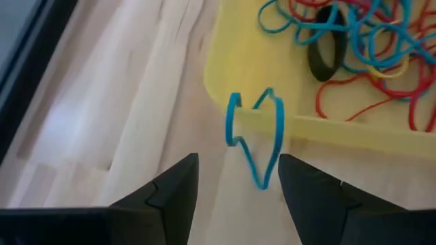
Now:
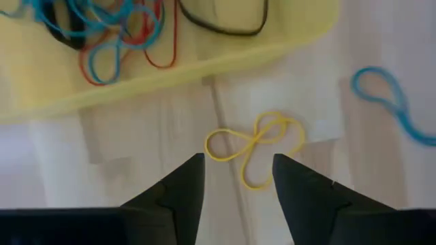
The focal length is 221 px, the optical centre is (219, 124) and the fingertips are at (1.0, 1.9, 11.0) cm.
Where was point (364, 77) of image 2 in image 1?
out of view
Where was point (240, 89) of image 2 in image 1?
out of view
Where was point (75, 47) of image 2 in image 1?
[318, 79]
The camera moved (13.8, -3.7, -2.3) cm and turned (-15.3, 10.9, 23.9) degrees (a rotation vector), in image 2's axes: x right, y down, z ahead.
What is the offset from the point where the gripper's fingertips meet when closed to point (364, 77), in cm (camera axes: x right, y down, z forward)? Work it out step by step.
In image 1: out of view, so can't triangulate
Estimated depth ≈ 18.5 cm
Right of the camera = (x − centre x) × depth / focal length = (364 − 219) × 18.5 / 221 = 12.1 cm
Down from the camera = (y − centre y) × depth / focal length = (77 − 124) × 18.5 / 221 = -3.9 cm
Offset = (right, down, depth) − fingertips = (12.1, -3.9, 18.5) − (1.0, 1.9, 11.0) = (11.1, -5.8, 7.5) cm
Between the fingers? no
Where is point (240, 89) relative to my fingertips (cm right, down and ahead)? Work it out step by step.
In image 1: out of view, so can't triangulate
Estimated depth ≈ 18.7 cm
Right of the camera = (x − centre x) × depth / focal length = (240 − 219) × 18.7 / 221 = 1.8 cm
Down from the camera = (y − centre y) × depth / focal length = (89 − 124) × 18.7 / 221 = -3.0 cm
Offset = (right, down, depth) − fingertips = (1.8, -3.0, 18.7) − (1.0, 1.9, 11.0) = (0.8, -4.9, 7.7) cm
Between the fingers? no
